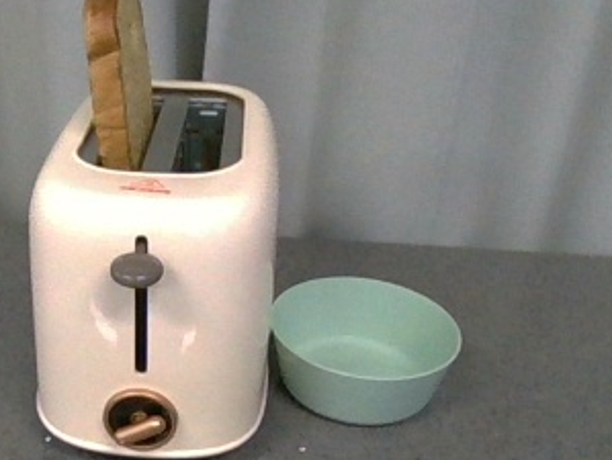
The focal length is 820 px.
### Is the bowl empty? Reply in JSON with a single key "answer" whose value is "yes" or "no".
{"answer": "yes"}

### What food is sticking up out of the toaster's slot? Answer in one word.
Bread

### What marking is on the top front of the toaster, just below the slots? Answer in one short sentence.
There is a small red marking that looks like a printed warning symbol.

### whether the whole toaster near (152, 289) is farther from the viewer than the point at (29, 432)
Reply YES or NO.
NO

